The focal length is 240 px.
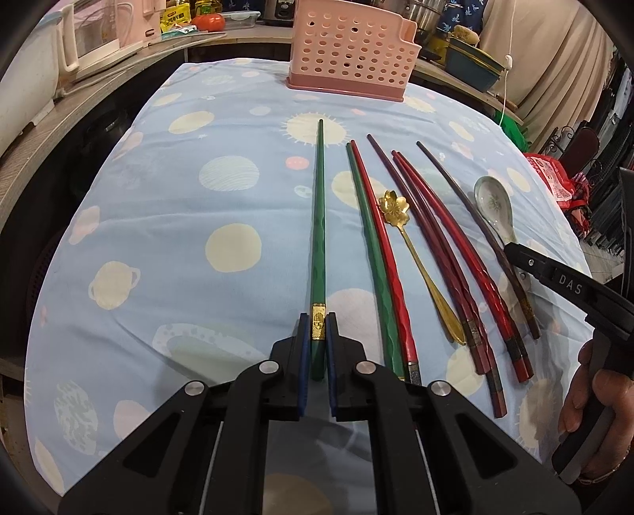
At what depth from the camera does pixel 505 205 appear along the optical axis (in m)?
0.19

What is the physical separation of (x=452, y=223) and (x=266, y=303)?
15.7 cm

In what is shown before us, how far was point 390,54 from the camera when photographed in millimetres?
244

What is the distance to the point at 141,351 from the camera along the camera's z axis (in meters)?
0.10

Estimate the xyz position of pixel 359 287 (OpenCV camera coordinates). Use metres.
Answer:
(0.024, 0.018, 0.141)

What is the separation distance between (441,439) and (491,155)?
0.40 metres

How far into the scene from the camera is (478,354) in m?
0.12

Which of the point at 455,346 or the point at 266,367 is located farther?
the point at 455,346

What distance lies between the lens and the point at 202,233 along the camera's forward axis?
5.67 inches

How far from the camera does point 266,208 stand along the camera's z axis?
161mm

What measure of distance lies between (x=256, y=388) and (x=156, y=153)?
22.7cm

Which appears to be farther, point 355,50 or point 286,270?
point 355,50

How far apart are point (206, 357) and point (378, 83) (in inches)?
15.22

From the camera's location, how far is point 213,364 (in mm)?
106

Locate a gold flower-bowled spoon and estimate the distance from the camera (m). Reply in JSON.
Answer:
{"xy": [412, 254], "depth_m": 0.160}

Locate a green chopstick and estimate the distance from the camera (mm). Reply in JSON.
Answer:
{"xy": [319, 222], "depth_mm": 161}

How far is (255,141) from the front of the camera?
20.1 centimetres

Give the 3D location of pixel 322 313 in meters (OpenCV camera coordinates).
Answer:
(0.003, 0.030, 0.126)

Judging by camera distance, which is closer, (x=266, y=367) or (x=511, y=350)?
(x=266, y=367)

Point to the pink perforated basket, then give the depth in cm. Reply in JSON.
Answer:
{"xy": [351, 52], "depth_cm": 24.0}
